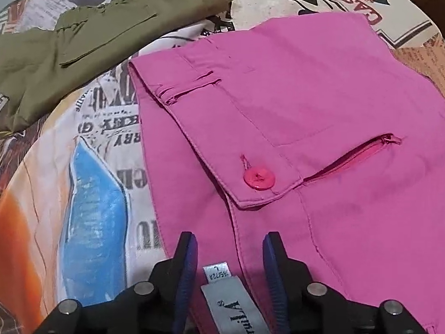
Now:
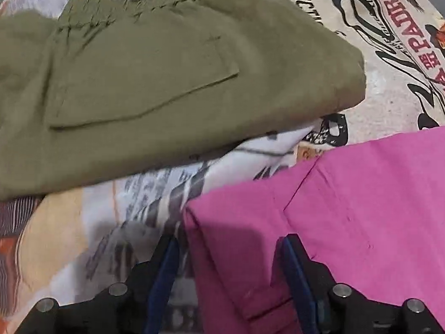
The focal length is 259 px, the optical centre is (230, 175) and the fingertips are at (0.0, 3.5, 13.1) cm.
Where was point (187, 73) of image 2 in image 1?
[131, 22]
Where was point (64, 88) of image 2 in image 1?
[66, 52]
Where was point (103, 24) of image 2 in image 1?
[83, 22]
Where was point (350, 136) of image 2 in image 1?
[237, 29]
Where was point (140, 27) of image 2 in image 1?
[105, 15]
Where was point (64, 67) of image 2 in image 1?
[64, 47]
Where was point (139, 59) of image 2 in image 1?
[106, 27]
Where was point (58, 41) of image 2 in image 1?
[58, 36]
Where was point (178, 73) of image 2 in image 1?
[126, 24]
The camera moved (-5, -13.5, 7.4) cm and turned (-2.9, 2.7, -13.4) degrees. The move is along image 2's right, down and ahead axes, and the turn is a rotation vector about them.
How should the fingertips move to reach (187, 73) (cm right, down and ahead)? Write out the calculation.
In image 1: (131, 22)
Lens distortion: too large to triangulate
Depth by eye ~ 13.6 cm
Right of the camera ~ -2.4 cm
Down from the camera ~ -5.8 cm
Offset = (right, down, depth) - fingertips = (-2.4, -5.8, 13.6) - (0.0, 3.5, 13.1) = (-2.4, -9.3, 0.5) cm
Would the fingertips close on that exact spot? no
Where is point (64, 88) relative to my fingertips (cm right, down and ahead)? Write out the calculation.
In image 1: (66, 52)
Lens distortion: too large to triangulate
Depth by eye ~ 13.8 cm
Right of the camera ~ -10.9 cm
Down from the camera ~ -5.8 cm
Offset = (right, down, depth) - fingertips = (-10.9, -5.8, 13.8) - (0.0, 3.5, 13.1) = (-10.9, -9.3, 0.7) cm
Would the fingertips close on that exact spot? no
